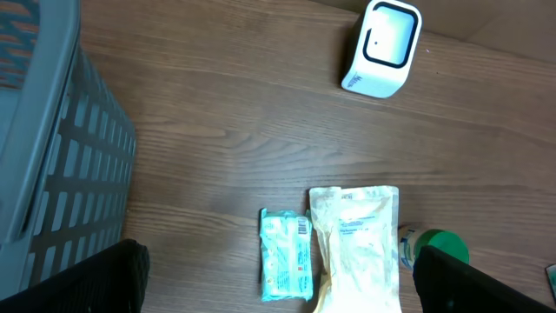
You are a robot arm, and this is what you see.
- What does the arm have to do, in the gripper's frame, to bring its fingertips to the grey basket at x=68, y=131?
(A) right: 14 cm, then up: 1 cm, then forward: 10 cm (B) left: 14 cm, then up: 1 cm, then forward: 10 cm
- B
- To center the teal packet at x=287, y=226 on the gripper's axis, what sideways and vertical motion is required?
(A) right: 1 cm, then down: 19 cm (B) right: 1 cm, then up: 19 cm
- A
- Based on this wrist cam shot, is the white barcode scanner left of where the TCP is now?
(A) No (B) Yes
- A
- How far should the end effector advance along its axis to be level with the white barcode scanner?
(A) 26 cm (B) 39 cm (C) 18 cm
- B
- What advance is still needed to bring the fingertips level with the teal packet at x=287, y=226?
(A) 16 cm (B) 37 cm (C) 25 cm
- C
